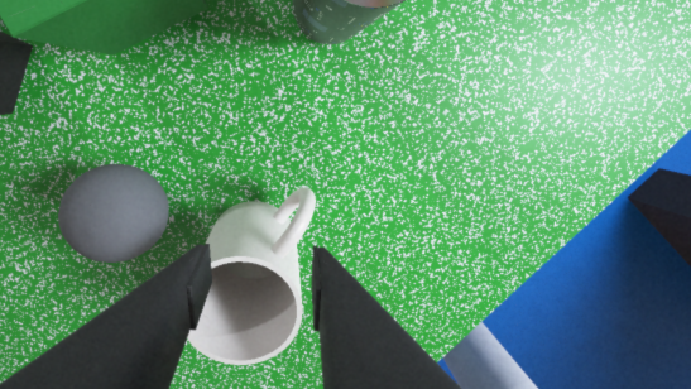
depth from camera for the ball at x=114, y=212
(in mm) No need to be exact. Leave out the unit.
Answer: 215
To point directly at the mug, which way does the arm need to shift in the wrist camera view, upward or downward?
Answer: down
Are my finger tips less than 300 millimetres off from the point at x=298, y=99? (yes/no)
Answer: yes
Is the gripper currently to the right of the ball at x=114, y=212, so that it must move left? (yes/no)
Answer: yes
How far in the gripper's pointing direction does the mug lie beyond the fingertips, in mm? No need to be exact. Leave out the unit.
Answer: 126
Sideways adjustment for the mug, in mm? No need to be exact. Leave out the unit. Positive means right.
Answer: -23
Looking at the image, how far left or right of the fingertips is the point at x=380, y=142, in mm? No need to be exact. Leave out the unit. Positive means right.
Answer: +76
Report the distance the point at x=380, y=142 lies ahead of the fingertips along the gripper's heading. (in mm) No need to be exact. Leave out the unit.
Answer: 169
